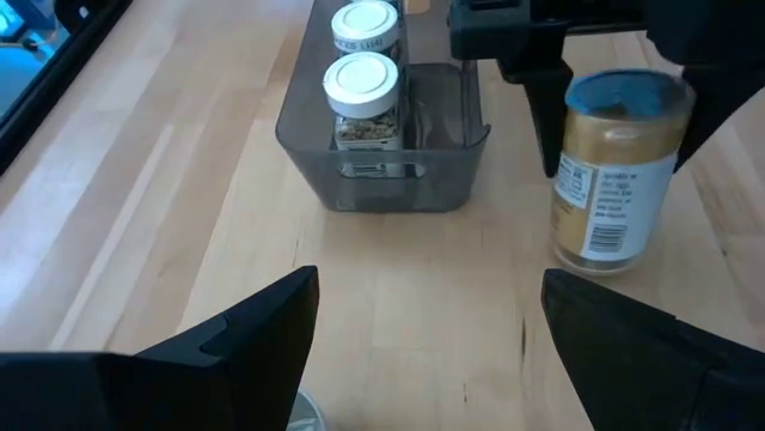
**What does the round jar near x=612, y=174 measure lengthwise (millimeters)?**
Around 119 mm long.

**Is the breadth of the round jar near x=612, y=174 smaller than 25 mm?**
nope

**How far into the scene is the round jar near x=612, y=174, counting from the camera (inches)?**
Somewhere near 7.6 in.

